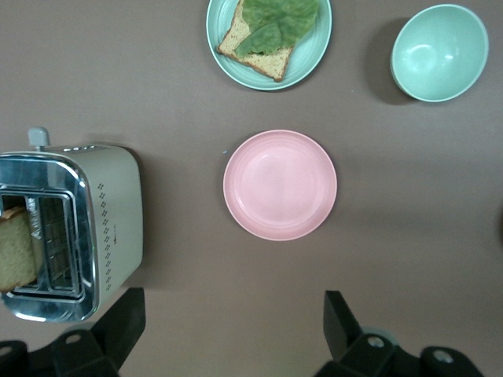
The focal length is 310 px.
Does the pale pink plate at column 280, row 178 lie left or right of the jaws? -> Pretty sure it's right.
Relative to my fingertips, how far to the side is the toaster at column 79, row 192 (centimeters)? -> 22.1 centimeters left, approximately.
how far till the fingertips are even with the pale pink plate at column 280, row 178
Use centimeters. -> Approximately 39.8 centimeters.
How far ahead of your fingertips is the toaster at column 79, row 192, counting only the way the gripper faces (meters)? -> 0.241 meters ahead.
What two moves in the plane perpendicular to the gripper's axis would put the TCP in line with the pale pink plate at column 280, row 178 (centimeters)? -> Move 5.7 centimeters right and 5.2 centimeters up.
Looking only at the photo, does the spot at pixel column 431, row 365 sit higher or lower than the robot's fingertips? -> In the photo, the spot at pixel column 431, row 365 appears lower than the robot's fingertips.
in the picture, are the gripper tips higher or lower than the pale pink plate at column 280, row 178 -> In the picture, the gripper tips appear lower than the pale pink plate at column 280, row 178.
